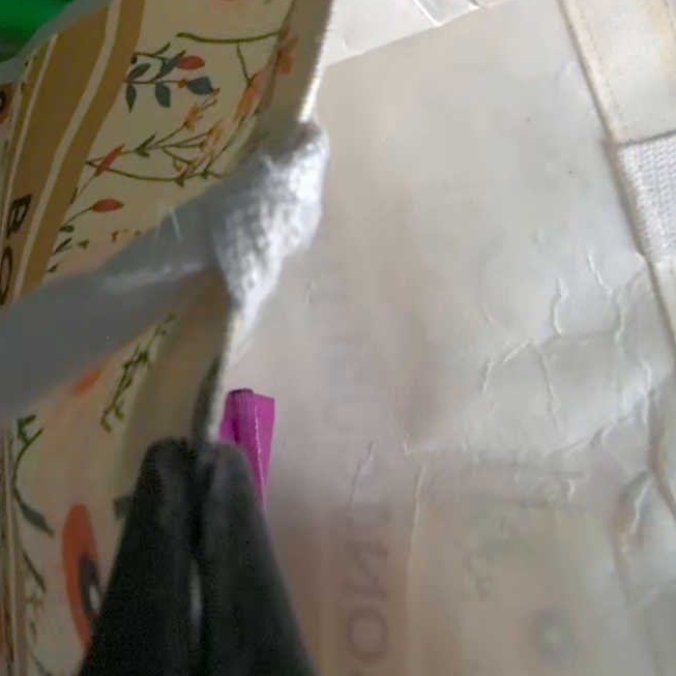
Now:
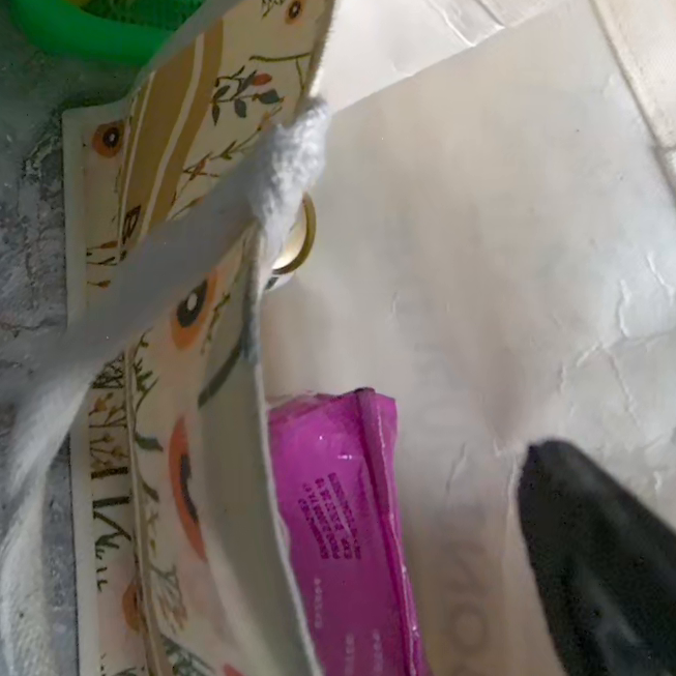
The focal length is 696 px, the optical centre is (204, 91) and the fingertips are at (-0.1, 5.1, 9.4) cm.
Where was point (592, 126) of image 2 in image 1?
[544, 116]
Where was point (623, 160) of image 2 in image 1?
[573, 154]
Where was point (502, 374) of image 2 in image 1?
[420, 369]
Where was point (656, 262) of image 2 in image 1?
[596, 261]
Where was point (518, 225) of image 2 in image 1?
[454, 214]
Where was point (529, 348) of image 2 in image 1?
[453, 343]
